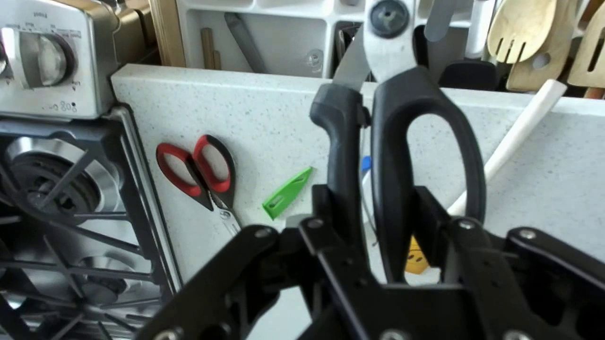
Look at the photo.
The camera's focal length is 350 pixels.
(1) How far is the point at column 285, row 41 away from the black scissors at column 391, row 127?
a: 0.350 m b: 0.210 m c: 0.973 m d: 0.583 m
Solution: a
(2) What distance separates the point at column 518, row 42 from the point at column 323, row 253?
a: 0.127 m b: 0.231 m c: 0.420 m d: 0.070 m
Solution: c
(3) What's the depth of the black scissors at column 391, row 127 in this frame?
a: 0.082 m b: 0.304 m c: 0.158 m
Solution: c
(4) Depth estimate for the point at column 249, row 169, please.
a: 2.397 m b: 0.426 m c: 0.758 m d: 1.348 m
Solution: b
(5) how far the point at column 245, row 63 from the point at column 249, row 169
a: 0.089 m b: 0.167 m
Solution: b
